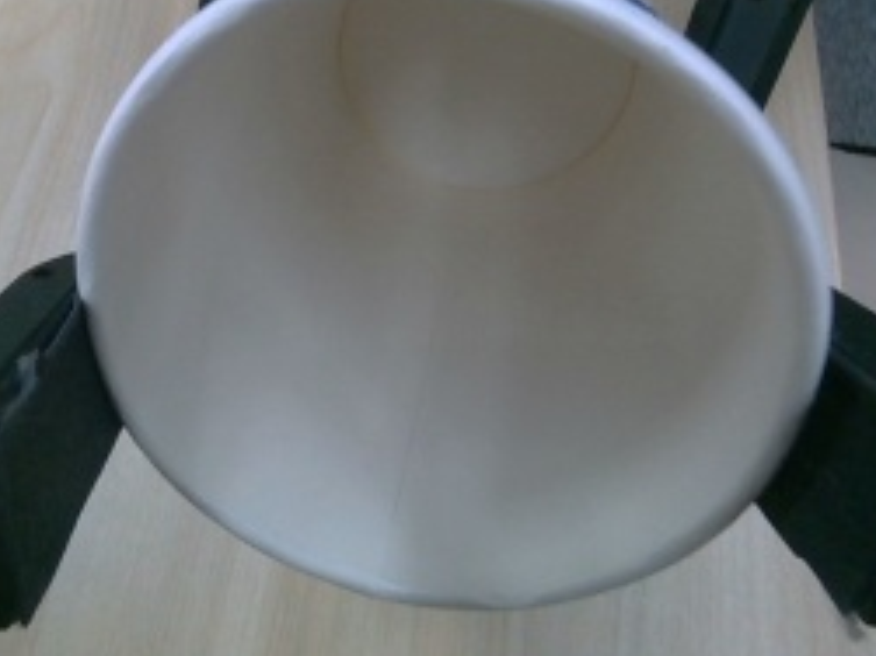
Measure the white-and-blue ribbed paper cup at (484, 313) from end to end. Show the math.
Real size: about 7.3 cm
Endpoints: (192, 21), (708, 537)
Apparent size = sqrt((708 - 192)^2 + (537 - 21)^2) = 730 px
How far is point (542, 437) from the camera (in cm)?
9.7
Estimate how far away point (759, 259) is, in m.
0.076
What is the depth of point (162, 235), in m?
0.090
